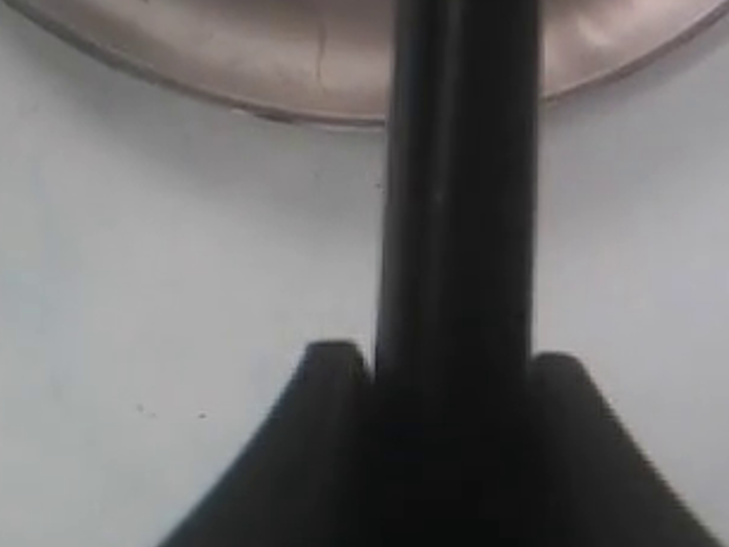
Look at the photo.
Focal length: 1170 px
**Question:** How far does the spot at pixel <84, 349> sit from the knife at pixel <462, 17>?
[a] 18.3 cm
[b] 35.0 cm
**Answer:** [a] 18.3 cm

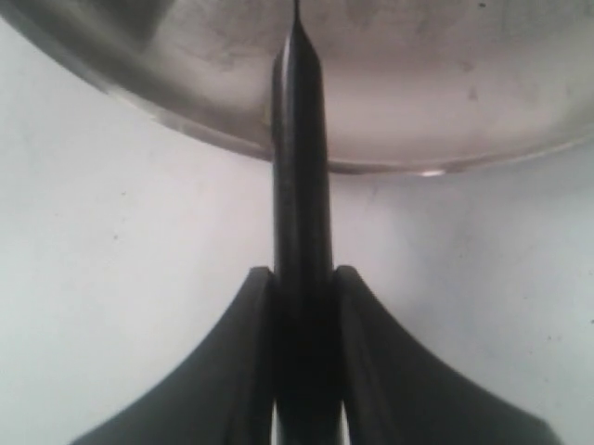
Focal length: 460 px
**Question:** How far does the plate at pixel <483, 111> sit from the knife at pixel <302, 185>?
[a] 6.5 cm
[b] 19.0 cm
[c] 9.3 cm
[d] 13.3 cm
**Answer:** [a] 6.5 cm

